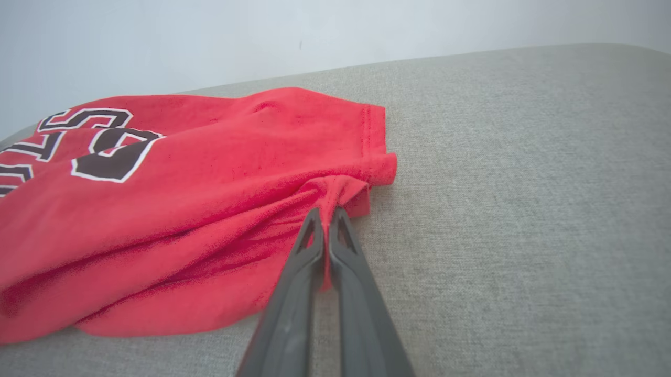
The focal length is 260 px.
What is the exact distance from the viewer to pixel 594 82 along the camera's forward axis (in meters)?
0.213

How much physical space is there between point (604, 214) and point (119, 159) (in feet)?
0.882

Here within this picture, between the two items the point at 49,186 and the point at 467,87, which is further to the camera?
the point at 467,87

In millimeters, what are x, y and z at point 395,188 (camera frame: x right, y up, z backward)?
(37, 12, -160)

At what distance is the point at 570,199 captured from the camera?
0.137 metres

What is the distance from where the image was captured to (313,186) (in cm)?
13.1

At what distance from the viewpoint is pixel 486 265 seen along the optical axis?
0.122 meters

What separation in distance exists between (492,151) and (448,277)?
0.098 metres

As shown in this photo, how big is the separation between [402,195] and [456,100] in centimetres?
12.1

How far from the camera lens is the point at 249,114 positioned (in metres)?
0.196

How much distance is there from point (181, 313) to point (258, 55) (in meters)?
0.496

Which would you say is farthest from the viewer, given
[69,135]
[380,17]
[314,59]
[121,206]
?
[314,59]

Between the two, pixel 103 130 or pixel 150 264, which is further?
pixel 103 130

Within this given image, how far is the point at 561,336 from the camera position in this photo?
0.100 metres

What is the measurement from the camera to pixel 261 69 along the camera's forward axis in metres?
0.495

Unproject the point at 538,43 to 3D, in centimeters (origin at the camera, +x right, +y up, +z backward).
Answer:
(34.3, 28.0, -42.1)

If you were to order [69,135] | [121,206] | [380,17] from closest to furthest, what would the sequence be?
[121,206] → [69,135] → [380,17]

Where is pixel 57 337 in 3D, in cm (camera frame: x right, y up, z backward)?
(-15.8, -7.4, -13.5)

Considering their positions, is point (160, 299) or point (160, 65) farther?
point (160, 65)

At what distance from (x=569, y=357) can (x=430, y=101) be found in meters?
0.197

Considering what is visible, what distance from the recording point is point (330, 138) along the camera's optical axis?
0.605 feet

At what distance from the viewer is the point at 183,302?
0.123m

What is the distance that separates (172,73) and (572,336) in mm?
681
